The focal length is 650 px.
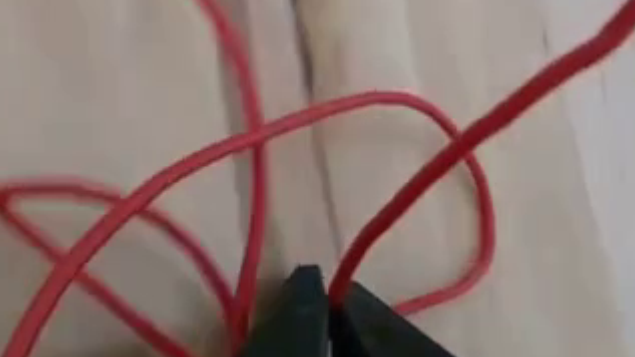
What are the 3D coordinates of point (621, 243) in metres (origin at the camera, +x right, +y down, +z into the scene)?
(0.071, 0.015, 0.156)

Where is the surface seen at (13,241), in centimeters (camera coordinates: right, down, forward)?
(-4.5, 0.9, 9.2)

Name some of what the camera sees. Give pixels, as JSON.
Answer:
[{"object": "thin red cord", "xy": [127, 191]}]

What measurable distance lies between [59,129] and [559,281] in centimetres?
10.7

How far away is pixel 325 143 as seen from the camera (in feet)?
0.399

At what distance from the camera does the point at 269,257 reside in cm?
11.1

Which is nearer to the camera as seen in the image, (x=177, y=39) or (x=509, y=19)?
(x=177, y=39)

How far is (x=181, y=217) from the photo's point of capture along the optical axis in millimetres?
105

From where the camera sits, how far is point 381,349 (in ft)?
0.257

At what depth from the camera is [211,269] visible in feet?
0.345

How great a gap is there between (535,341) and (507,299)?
1.1 cm

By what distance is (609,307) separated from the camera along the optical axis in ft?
0.491

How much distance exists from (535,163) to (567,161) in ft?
0.034

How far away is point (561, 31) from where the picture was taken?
0.530 feet

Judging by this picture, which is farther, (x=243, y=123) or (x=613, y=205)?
(x=613, y=205)

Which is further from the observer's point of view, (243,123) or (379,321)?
(243,123)

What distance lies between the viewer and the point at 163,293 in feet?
0.330
